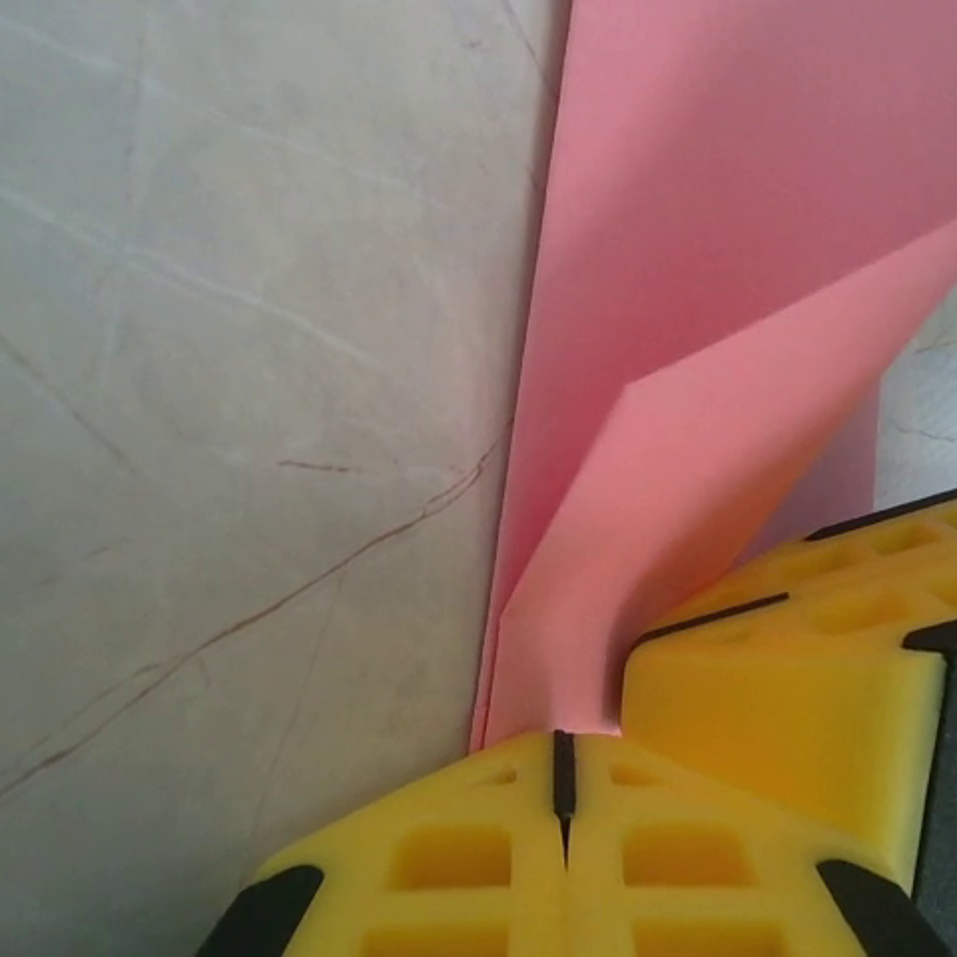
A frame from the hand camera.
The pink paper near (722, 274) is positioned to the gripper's right.
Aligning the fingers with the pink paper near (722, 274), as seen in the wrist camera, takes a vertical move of 2.1 inches up.
